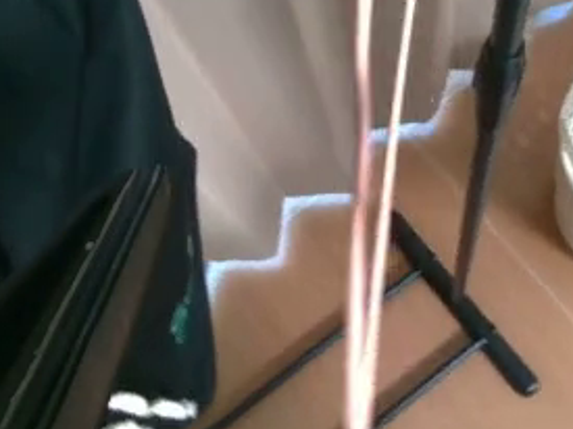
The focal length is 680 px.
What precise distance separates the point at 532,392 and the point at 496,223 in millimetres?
311

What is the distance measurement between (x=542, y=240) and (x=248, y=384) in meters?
0.589

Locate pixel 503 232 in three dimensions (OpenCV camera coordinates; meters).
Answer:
(0.403, 0.031, 1.224)

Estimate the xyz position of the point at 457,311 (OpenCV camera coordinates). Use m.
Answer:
(0.300, 0.167, 1.165)

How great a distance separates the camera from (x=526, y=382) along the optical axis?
3.570 feet

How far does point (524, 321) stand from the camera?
1.154 m

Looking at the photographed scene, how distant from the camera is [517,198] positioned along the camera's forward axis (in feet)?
4.070

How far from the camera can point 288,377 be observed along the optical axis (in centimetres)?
119.4

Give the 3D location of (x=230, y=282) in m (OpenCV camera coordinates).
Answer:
(-0.100, 0.124, 1.296)

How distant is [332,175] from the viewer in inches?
48.46

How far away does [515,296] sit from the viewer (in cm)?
117.4

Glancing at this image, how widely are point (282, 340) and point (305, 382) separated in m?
0.087

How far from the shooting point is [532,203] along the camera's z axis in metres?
1.231

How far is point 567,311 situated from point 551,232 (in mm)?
151

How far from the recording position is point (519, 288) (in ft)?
3.867

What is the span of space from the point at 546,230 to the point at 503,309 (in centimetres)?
17.3

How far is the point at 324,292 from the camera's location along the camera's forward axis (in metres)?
1.252
